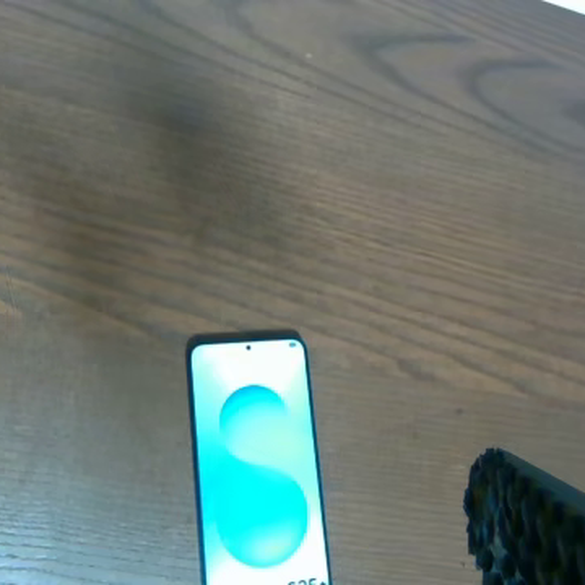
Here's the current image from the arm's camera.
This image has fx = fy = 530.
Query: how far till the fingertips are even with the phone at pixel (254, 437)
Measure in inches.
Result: 6.8 inches
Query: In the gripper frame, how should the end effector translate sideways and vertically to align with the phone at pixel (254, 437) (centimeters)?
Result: 2.2 centimeters to the right and 14.2 centimeters down
